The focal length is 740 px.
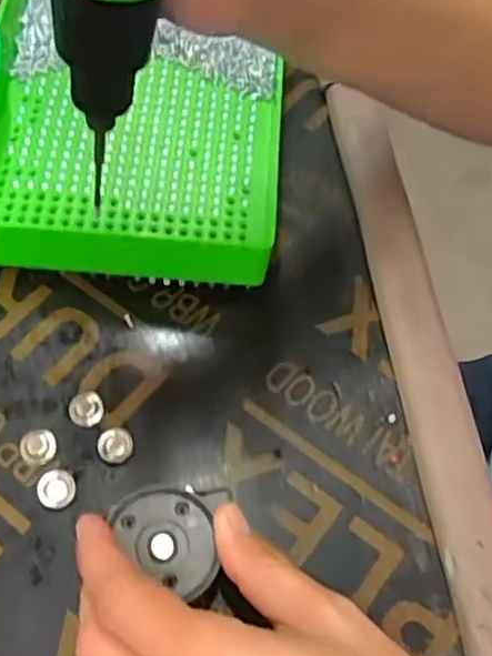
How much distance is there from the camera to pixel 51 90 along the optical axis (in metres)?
0.391

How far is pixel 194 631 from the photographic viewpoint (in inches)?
8.28

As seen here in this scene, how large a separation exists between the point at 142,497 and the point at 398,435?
116mm

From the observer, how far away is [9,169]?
0.363 m

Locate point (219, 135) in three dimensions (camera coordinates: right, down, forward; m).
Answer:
(-0.014, -0.098, 0.382)

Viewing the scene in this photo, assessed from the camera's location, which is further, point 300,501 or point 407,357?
point 407,357

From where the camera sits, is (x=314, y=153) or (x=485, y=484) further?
(x=314, y=153)

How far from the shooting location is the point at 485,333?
1068mm

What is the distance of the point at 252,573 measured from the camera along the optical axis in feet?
0.810

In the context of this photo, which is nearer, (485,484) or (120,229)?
(485,484)

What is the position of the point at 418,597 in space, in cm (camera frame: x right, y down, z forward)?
(6.7, 10.5, 28.3)

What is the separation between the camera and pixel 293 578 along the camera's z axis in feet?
0.792

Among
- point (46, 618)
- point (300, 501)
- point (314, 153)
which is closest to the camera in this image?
point (46, 618)

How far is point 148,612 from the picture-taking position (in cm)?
21.6

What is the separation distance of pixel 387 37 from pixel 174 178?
0.439ft

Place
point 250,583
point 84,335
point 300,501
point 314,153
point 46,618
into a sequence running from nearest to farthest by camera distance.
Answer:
point 250,583, point 46,618, point 300,501, point 84,335, point 314,153

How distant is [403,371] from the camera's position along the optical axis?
0.329m

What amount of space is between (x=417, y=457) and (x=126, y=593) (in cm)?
13.9

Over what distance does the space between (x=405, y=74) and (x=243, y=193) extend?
0.101 metres

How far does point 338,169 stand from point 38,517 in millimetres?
231

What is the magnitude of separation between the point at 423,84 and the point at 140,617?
23.0cm

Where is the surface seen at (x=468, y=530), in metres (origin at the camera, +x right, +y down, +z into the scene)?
(0.087, 0.080, 0.288)

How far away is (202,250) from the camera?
0.319 meters
